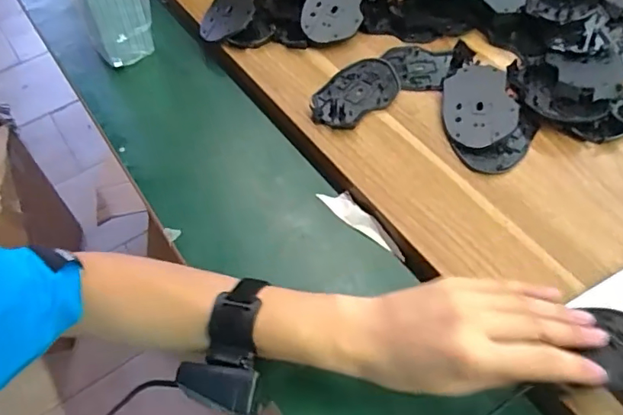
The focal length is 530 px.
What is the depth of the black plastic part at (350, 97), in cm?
60.3
